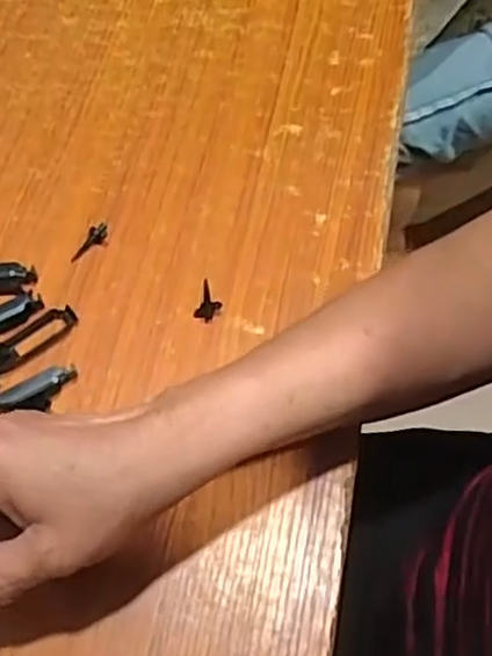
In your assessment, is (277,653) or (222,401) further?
(277,653)

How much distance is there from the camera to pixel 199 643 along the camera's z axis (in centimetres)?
37.5

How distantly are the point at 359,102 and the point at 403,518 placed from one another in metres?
0.281

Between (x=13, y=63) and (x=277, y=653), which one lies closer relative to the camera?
(x=277, y=653)

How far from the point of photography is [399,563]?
485 millimetres

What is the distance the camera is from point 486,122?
762 millimetres

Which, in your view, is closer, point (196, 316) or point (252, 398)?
point (252, 398)

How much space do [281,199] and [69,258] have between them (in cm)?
14.4

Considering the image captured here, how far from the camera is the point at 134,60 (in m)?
0.551

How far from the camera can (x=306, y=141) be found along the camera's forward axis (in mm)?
517

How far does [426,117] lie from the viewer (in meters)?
0.749

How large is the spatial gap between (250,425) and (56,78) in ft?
1.119

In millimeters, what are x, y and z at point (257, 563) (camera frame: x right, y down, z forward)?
(5, 120, 393)

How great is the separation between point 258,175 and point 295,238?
5.4 cm

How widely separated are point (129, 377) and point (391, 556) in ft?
0.653

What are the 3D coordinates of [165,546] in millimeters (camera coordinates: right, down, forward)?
(-42, 112, 394)

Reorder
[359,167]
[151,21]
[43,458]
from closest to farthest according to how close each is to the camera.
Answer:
[43,458]
[359,167]
[151,21]

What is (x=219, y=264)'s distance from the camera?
1.549 ft

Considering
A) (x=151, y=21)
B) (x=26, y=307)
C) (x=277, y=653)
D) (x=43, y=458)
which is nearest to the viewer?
(x=43, y=458)

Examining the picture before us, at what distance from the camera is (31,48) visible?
1.827 feet

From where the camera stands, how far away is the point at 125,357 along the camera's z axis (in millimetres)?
446

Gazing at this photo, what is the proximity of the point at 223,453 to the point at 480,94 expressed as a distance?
0.544 metres

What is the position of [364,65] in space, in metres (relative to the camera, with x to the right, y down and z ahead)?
(0.085, -0.189, 0.546)
